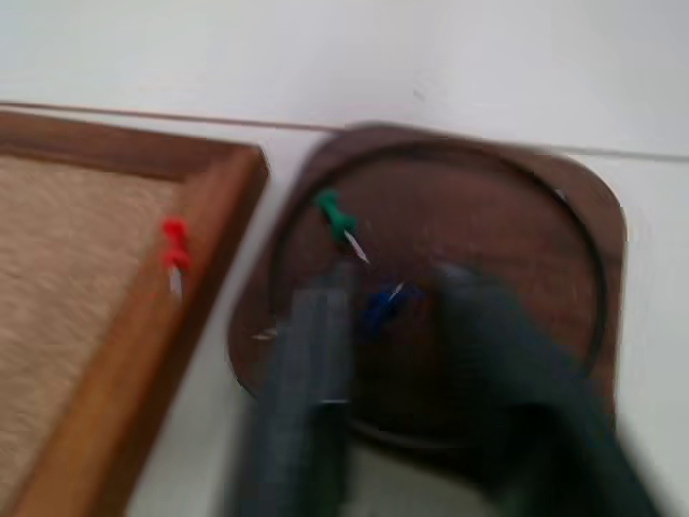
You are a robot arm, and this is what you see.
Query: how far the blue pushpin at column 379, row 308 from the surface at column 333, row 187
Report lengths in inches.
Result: Best guess: 1.7 inches.
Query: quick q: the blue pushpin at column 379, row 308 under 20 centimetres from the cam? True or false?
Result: true
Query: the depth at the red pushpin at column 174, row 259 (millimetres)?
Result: 115 millimetres.
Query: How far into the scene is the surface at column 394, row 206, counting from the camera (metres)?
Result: About 0.126 metres from the camera.
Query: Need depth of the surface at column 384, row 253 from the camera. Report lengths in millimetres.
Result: 118 millimetres.
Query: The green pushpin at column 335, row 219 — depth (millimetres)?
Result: The camera is 123 millimetres from the green pushpin at column 335, row 219.
